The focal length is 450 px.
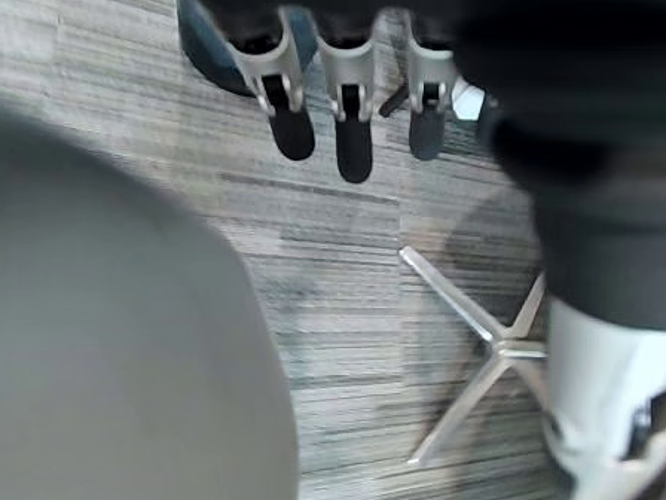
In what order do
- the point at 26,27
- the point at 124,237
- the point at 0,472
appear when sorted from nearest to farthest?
the point at 0,472
the point at 124,237
the point at 26,27

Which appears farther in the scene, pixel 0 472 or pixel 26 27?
pixel 26 27

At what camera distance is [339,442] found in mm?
637

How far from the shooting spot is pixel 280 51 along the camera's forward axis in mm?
132

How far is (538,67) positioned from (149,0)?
2.382 feet

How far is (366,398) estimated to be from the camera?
2.167 ft

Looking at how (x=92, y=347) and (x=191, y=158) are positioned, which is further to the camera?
(x=191, y=158)

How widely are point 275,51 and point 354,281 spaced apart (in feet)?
1.855

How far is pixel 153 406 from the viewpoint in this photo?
0.399 ft

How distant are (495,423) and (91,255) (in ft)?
2.438

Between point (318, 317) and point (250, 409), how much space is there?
0.500 m

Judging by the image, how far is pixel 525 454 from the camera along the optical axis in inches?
28.96

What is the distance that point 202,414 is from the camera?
13.6 centimetres

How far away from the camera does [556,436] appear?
0.242 ft

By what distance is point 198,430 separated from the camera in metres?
0.131

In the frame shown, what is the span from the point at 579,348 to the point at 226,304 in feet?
0.431

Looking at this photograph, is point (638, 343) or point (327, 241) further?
point (327, 241)

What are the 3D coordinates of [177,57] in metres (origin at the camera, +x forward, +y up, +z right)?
(0.650, 0.259, -0.205)

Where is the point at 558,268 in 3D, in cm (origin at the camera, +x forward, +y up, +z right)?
(6.0, -0.3, 3.2)

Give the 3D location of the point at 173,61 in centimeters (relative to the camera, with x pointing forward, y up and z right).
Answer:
(64.6, 25.2, -20.9)

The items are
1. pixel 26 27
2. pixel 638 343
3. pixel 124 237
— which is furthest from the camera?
pixel 26 27

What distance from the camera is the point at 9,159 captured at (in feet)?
0.416

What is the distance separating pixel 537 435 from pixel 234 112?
2.375ft
